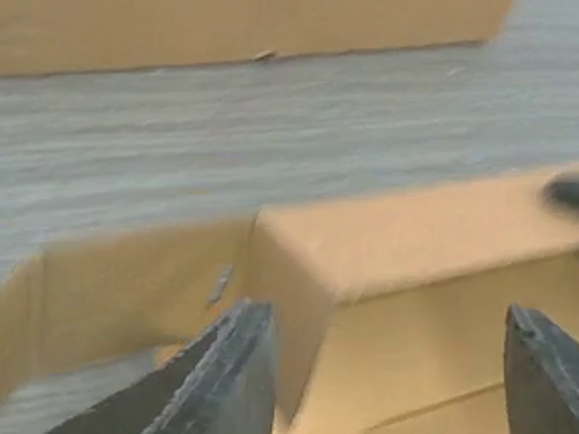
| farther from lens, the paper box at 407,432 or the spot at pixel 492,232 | paper box at 407,432 |
